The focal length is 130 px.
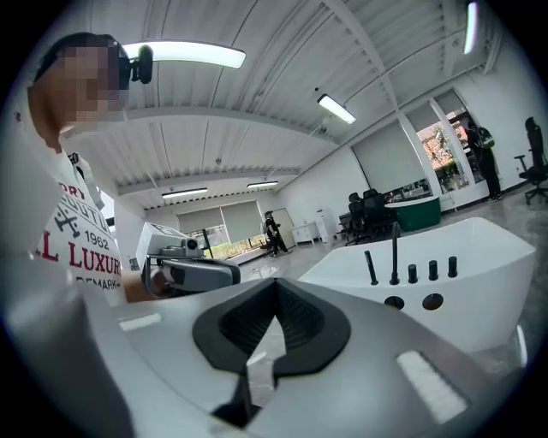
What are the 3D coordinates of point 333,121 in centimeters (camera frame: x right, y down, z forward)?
(126.0, -214.4, 238.0)

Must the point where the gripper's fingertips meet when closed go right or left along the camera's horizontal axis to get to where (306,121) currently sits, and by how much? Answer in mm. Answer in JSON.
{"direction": "right", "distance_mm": 602}

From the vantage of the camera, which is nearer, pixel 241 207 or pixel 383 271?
pixel 383 271

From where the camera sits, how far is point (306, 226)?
474.7cm

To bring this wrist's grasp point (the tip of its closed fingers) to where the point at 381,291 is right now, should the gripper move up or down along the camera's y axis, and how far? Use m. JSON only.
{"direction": "down", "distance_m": 0.322}

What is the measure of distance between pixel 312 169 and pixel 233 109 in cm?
335.9

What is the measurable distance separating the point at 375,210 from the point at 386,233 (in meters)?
0.574

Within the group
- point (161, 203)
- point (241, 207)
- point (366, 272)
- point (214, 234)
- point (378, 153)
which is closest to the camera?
point (366, 272)

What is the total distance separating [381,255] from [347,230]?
5.807 ft

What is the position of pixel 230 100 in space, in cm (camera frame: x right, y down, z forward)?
(-64.6, -160.4, 135.1)

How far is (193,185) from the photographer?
325.4 cm

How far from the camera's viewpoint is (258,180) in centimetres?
458.7

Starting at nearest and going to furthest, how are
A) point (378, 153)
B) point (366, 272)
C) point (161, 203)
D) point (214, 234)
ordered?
point (366, 272), point (378, 153), point (161, 203), point (214, 234)

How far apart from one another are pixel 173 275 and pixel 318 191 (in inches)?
179.54

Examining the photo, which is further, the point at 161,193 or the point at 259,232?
the point at 259,232

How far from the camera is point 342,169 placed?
3.532 m

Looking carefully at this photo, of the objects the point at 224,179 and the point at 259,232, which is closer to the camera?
the point at 224,179

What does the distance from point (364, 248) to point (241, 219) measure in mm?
4597

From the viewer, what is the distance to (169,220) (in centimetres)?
373.7

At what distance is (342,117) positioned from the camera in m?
1.865

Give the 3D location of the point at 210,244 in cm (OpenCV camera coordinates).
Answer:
(-256.2, 105.0, 449.9)

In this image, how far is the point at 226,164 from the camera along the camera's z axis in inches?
114.12

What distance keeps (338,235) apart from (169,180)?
196.62 inches

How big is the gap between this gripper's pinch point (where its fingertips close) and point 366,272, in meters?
1.097

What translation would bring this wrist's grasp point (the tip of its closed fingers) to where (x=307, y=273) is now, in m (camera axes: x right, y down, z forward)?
(0.271, 0.443, 0.948)

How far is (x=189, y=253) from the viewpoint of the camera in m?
0.214

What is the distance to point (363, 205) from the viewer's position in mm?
2535
